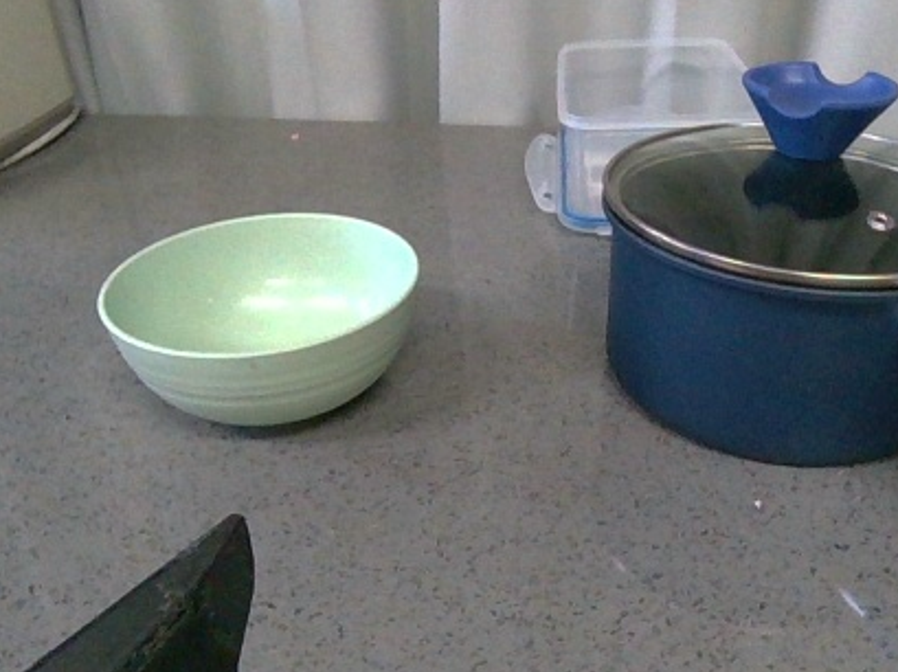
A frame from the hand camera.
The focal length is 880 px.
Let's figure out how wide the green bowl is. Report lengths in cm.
11.6
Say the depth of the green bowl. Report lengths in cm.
43.0
